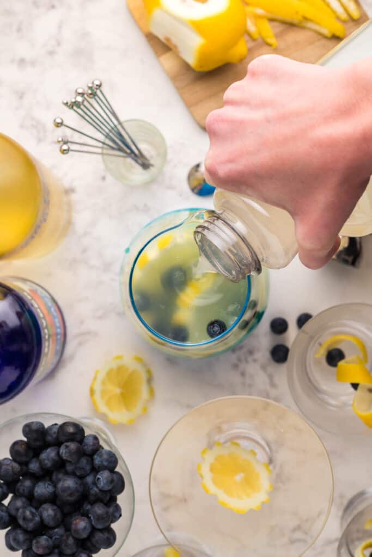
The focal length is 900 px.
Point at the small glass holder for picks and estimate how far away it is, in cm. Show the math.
Location: (146, 147)
Endpoints: (122, 183), (152, 124)
Span in the image = √((152 - 122)² + (183 - 124)²) = 66 px
Physical span ≈ 4.8 cm
Distance = focal length · physical span / span in the image = 900 · 4.8 / 66 = 65.5 cm
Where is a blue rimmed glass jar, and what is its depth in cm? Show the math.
Location: (186, 291)
Endpoints: (133, 239), (239, 342)
Span in the image = √((239 - 133)² + (342 - 239)²) = 148 px
Physical span ≈ 9.8 cm
Distance = focal length · physical span / span in the image = 900 · 9.8 / 148 = 59.6 cm
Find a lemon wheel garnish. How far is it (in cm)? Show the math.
Location: (235, 477)
Endpoints: (202, 451), (266, 502)
Span in the image = √((266 - 202)² + (502 - 451)²) = 82 px
Physical span ≈ 5.3 cm
Distance = focal length · physical span / span in the image = 900 · 5.3 / 82 = 58.2 cm
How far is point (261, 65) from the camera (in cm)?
48.9
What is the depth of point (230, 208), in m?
0.536
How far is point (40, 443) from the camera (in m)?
0.573
